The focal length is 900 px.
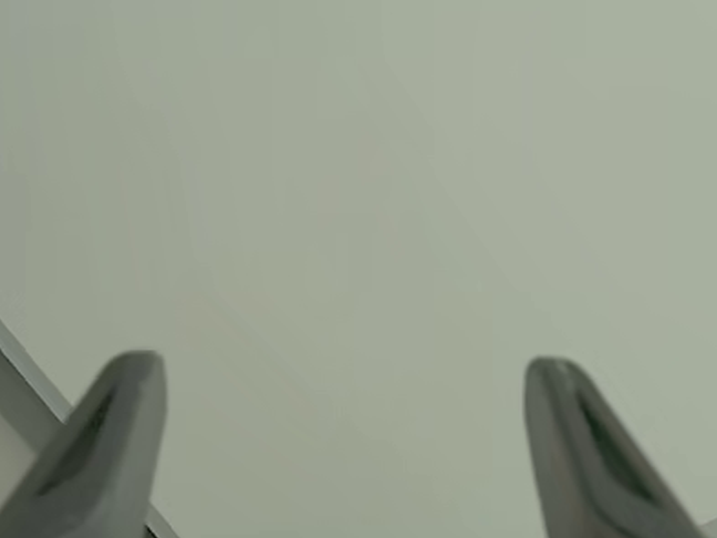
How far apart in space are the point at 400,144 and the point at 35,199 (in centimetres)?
32.2

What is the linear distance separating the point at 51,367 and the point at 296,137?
0.325 m

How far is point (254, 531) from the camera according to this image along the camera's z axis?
896 mm

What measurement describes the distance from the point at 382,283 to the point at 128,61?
0.285 m

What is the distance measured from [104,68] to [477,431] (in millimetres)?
467

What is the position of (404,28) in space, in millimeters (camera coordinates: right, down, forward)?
(36, -189, 723)

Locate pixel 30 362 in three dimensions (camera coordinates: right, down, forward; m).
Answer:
(-0.313, 0.089, 0.834)

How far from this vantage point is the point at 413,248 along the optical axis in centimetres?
78.7

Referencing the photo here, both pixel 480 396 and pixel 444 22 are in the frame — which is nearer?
pixel 444 22

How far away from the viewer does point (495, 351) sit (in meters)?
0.819

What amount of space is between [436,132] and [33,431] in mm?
521

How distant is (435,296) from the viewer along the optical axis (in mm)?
803

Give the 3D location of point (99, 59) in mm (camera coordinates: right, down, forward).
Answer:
(-212, -172, 736)

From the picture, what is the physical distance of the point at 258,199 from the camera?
2.541 feet

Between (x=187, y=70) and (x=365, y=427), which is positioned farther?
(x=365, y=427)

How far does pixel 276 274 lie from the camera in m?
0.798

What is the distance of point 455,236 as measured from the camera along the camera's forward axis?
78.3cm

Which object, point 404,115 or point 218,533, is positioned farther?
point 218,533

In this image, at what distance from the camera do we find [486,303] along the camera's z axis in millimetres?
804

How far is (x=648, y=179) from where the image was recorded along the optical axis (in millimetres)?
761

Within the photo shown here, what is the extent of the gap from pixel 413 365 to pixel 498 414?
0.316 ft
